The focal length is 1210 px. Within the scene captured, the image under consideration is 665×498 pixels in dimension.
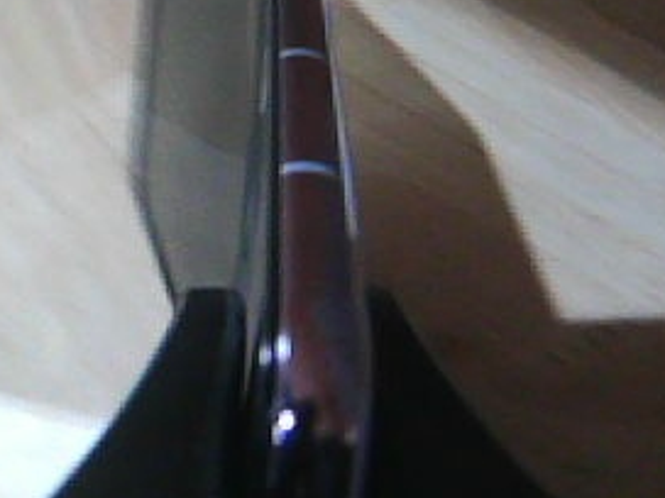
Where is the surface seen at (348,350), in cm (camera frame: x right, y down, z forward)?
(0.1, 0.8, 9.5)

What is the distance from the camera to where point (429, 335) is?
204mm

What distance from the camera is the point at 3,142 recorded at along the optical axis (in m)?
0.289

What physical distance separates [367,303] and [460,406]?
0.063 ft

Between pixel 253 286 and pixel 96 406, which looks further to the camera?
pixel 96 406

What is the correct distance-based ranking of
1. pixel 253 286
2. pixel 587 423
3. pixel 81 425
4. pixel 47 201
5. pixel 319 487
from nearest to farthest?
pixel 319 487
pixel 253 286
pixel 587 423
pixel 81 425
pixel 47 201

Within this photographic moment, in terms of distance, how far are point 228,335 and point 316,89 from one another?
3.9cm

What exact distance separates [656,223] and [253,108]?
0.094 meters

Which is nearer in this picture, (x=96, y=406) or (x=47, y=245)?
(x=96, y=406)

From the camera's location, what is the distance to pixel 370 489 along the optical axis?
0.085 metres

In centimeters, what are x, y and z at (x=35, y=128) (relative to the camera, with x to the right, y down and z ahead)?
(-7.2, -2.9, 29.1)

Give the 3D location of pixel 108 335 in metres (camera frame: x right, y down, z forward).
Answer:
(-0.042, 0.016, 0.232)

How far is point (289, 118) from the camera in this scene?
0.126 meters

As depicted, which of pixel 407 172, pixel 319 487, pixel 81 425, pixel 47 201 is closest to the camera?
pixel 319 487

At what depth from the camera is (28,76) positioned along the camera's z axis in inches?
11.22

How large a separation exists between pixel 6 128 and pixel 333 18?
0.085m

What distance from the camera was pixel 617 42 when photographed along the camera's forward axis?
0.263 metres

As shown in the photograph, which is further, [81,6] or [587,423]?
[81,6]

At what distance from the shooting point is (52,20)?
0.921ft

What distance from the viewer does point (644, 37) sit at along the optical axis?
0.262 m

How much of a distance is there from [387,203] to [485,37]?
0.064 m

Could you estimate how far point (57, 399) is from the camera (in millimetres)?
222
